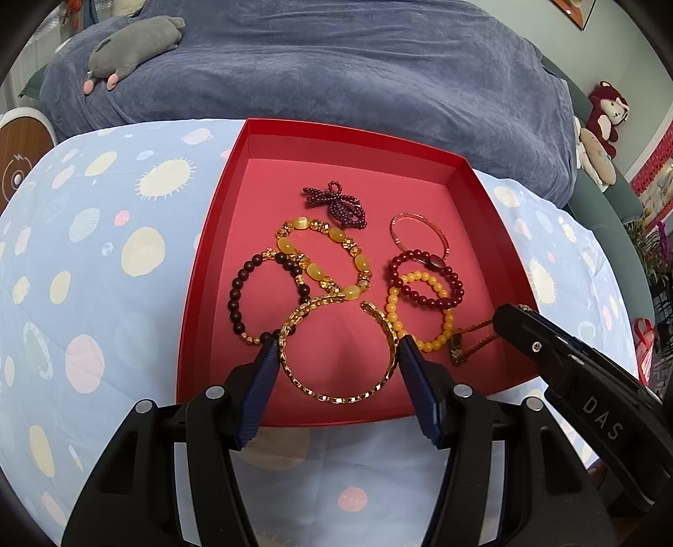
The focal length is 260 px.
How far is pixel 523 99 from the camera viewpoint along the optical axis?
0.744m

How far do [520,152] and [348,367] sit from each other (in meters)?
0.974

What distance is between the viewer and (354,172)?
25.9 centimetres

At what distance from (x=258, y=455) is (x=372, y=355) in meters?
0.100

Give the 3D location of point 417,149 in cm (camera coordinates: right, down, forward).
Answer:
(8.5, -13.2, 24.4)

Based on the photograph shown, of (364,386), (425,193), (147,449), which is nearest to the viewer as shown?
(147,449)

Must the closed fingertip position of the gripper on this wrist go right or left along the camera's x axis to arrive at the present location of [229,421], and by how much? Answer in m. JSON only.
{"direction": "left", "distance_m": 0.033}

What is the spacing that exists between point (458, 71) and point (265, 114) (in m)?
0.798

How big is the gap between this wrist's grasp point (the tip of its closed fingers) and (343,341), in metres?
0.040

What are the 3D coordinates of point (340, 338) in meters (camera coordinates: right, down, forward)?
(0.003, 0.044, 0.170)

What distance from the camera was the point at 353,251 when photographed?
20.3 centimetres

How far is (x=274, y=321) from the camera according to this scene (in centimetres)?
16.6

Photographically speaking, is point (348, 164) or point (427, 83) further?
point (427, 83)

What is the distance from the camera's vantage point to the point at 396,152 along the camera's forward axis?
248 millimetres

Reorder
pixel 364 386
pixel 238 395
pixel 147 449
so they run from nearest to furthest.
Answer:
1. pixel 147 449
2. pixel 238 395
3. pixel 364 386

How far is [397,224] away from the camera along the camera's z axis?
23.7cm

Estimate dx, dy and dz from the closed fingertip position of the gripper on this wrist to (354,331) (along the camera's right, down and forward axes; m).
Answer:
(0.012, 0.005, 0.044)

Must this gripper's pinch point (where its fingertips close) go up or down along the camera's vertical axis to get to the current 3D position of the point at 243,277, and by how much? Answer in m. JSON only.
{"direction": "up", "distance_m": 0.032}

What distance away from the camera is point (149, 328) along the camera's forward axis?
14.3 centimetres

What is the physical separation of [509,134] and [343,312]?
93.5cm

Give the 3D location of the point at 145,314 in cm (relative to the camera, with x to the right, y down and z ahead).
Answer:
(-13.7, 2.9, 14.7)

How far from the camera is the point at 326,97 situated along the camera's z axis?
583 mm

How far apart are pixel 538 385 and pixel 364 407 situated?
18.3 centimetres

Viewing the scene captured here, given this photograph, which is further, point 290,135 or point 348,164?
point 348,164

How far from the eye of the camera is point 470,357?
0.592ft

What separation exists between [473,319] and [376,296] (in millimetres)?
92

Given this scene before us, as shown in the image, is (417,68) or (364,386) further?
(417,68)
